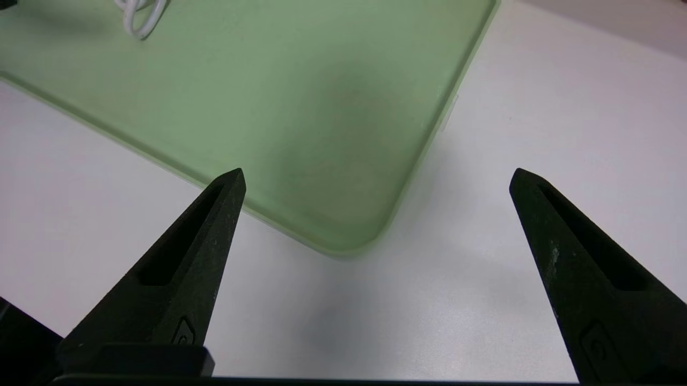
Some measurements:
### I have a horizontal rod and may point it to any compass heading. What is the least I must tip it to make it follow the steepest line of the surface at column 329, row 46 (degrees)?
about 0 degrees

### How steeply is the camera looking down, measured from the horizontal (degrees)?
about 80 degrees

